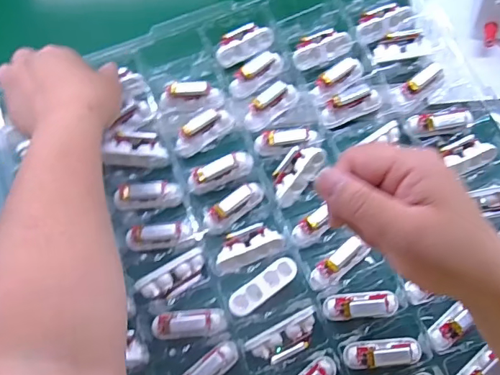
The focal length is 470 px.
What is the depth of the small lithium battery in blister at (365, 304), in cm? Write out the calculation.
Edge pixels: (322, 309), (398, 302)
Physical size ≈ 6.4 cm
Apparent size = sqrt((398 - 322)^2 + (309 - 302)^2) = 76 px
Distance = focal length * physical size / apparent size = 470 * 6.4 / 76 = 39.6 cm
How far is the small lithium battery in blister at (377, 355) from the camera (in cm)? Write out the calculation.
Edge pixels: (342, 357), (422, 351)
Physical size ≈ 6.5 cm
Apparent size = sqrt((422 - 342)^2 + (357 - 351)^2) = 80 px
Distance = focal length * physical size / apparent size = 470 * 6.5 / 80 = 38.2 cm
